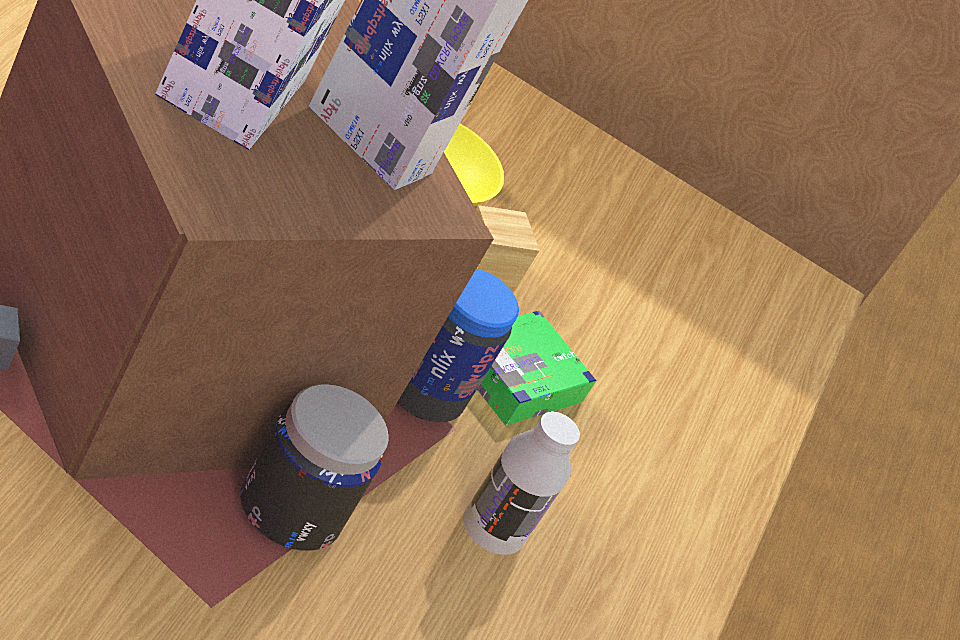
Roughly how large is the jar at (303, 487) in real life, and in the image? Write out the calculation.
Real size ≈ 11.5 cm
Edges: (274, 541), (356, 393)
Size in pixels = √((356 − 274)² + (541 − 393)²) = 169 px
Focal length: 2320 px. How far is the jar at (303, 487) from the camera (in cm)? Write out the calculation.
Depth = focal length × real size ÷ size in pixels = 2320 × 11.5 ÷ 169 = 157.9 cm
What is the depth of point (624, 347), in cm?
189.4
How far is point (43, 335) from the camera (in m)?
1.568
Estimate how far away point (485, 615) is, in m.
1.616
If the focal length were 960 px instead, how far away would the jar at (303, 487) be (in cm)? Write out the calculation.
Depth = focal length × real size ÷ size in pixels = 960 × 11.5 ÷ 169 = 65.3 cm
